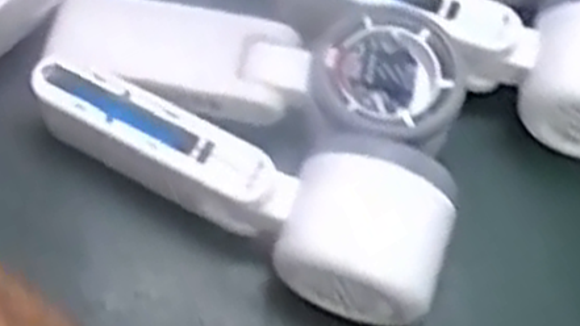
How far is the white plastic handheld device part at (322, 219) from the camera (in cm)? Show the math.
Edges: (42, 118), (454, 225)
Physical size: about 16.4 cm
Size in pixels = sqrt((454 - 42)^2 + (225 - 118)^2) = 426 px
Focal length: about 1050 px
Depth = focal length * physical size / size in pixels = 1050 * 16.4 / 426 = 40.4 cm
